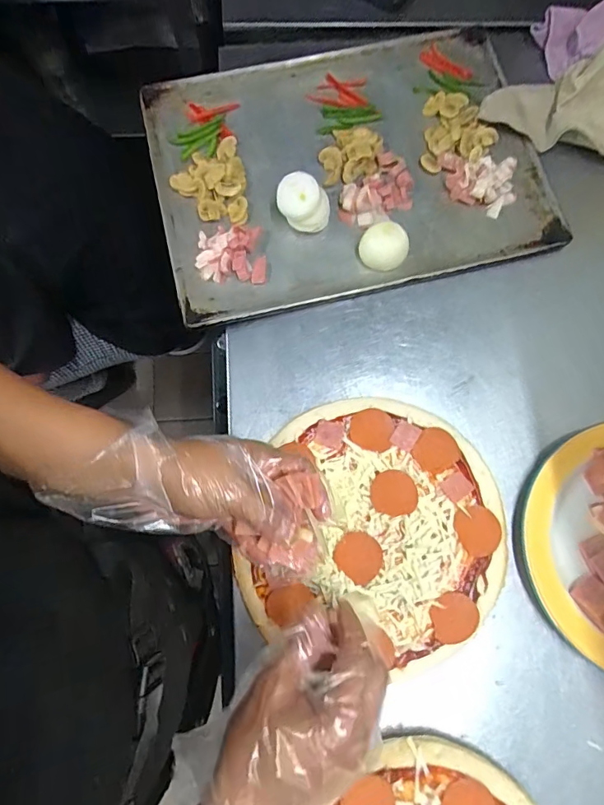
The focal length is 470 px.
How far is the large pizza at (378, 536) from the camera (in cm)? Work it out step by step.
Edges: (390, 398), (392, 681)
True span ≈ 27.4 cm
Span in pixels = sqrt((392 - 390)^2 + (681 - 398)^2) = 283 px
Depth = focal length * true span / span in pixels = 470 * 27.4 / 283 = 45.5 cm
